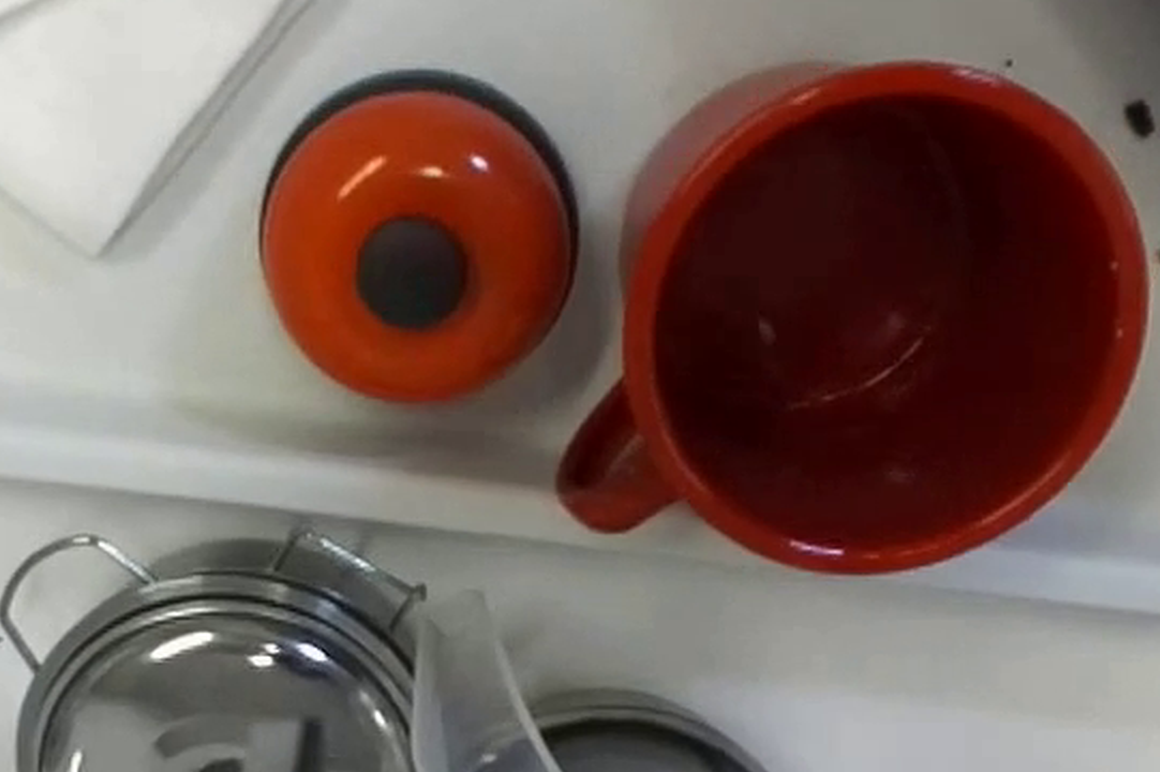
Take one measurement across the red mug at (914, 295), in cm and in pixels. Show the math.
Real size: about 9.1 cm
Opposite edges: (696, 514), (1078, 132)
Size in the image = sqrt((1078 - 696)^2 + (514 - 132)^2) = 540 px
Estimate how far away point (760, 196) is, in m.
0.348
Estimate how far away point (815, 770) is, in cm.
40.8
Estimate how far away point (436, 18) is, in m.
0.338
